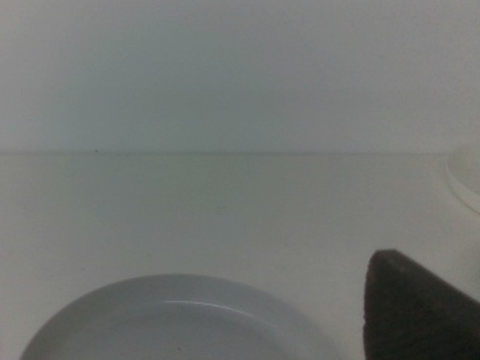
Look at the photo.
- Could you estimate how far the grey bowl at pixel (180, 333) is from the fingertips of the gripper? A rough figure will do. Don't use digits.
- two hundred eighty-two millimetres
